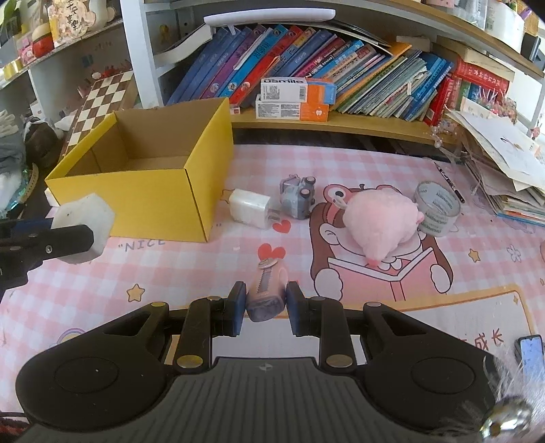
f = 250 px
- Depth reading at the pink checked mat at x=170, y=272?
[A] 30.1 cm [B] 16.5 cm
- [A]
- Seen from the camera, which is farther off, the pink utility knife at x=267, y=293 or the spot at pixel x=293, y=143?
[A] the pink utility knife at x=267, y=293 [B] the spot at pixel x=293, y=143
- [B]
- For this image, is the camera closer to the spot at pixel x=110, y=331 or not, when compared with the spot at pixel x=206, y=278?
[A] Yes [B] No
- [A]
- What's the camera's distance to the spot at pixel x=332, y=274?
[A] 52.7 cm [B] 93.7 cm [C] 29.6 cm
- [C]
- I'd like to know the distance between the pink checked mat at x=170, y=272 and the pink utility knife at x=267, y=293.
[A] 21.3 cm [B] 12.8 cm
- [A]
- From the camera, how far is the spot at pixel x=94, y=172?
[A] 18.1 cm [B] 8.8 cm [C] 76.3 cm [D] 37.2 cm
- [D]
